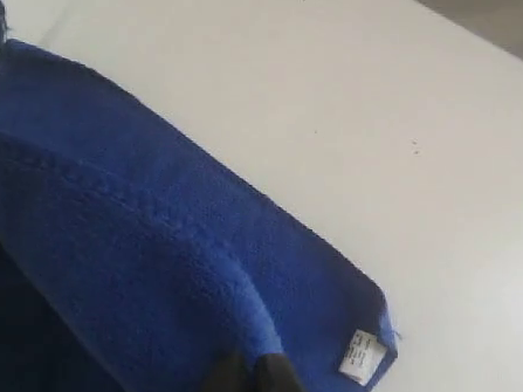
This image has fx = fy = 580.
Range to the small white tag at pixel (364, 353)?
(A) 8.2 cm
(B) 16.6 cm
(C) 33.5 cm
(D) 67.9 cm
C
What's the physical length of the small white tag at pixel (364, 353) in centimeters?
2.7 cm.
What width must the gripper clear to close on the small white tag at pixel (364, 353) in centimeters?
1.9 cm.
